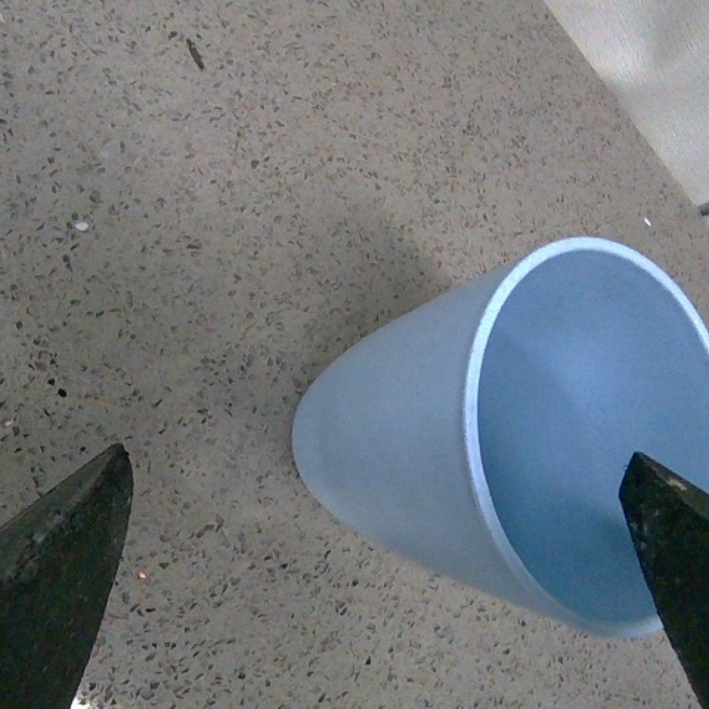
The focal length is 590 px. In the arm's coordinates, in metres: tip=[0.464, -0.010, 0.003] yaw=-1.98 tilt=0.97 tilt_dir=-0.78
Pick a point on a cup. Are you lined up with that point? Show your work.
Cup: pixel (470, 436)
Spot straight below the gripper: (206, 516)
Offset right in the picture ~ 0.008 m
Offset up in the picture ~ 0.004 m
Picture right, in the arm's axes = (cos(yaw), sin(yaw)) = (cos(-1.98), sin(-1.98)) = (-0.398, -0.917)
Picture up, in the arm's axes = (-sin(yaw), cos(yaw)) = (0.917, -0.398)
Move = offset right * picture right + offset up * picture up = 0.008 * (-0.398, -0.917) + 0.004 * (0.917, -0.398) = (0.000, -0.009) m
New position = tip + move = (0.464, -0.010) + (0.000, -0.009) = (0.464, -0.019) m
Length of the move = sqrt(0.000**2 + (-0.009)**2) = 0.009 m
Lined up (within 0.02 m)? 0.009 < 0.02, so yes
